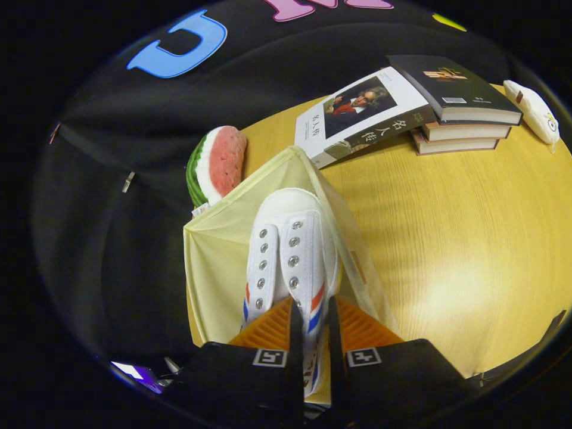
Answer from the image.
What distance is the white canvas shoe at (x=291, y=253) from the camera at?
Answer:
About 138 millimeters
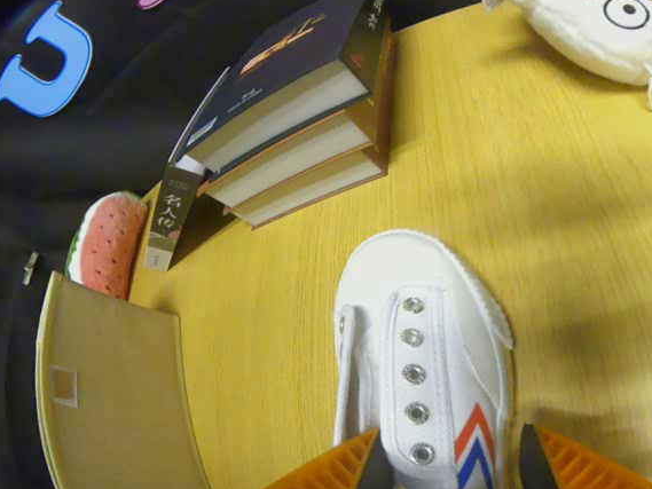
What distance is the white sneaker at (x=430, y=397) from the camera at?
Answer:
About 131 millimeters
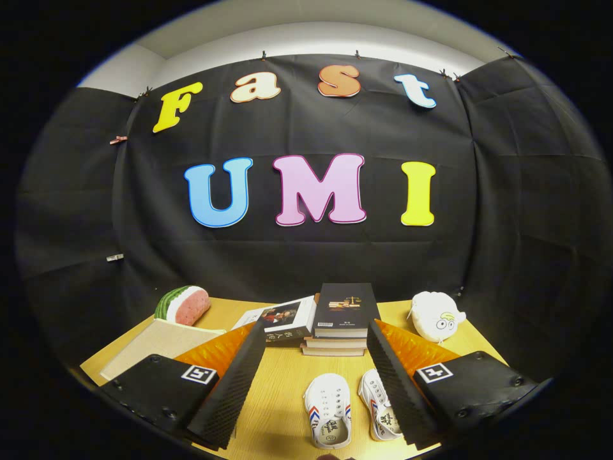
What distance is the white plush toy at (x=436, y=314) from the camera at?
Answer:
About 448 millimeters
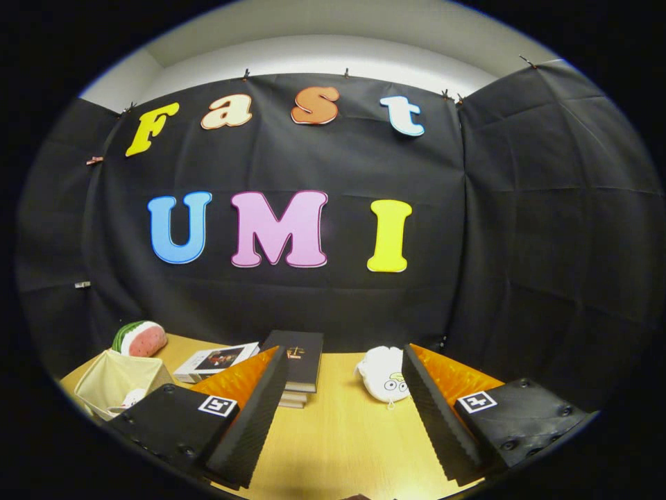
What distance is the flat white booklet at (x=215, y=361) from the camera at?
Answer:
About 504 millimeters
